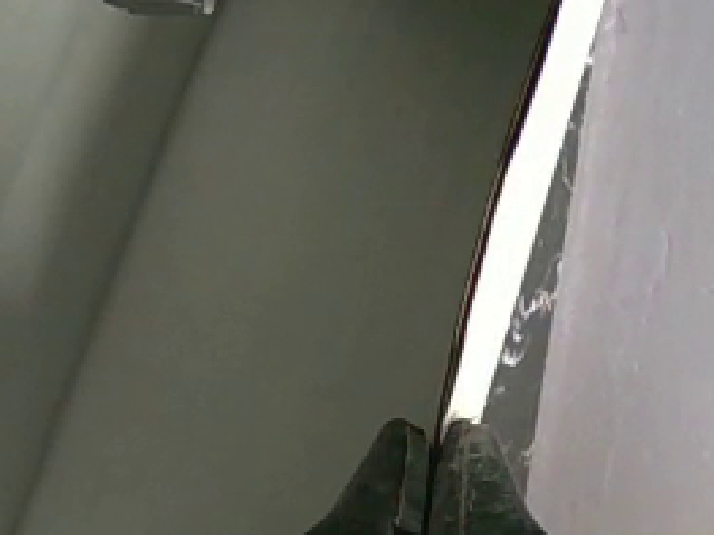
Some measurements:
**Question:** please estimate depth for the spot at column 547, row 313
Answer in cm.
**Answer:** 57.7

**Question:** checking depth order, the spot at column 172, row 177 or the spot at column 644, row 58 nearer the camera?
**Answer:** spot at column 172, row 177

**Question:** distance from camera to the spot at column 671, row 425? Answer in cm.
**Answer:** 57.8

